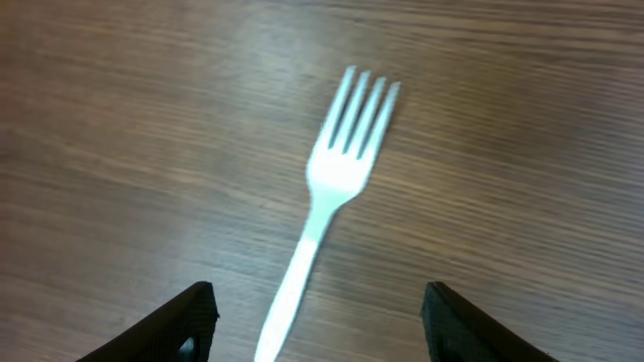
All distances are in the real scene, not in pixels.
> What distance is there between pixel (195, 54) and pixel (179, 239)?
0.10 metres.
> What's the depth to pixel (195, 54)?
0.15 metres.
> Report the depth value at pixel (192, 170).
0.17 metres.
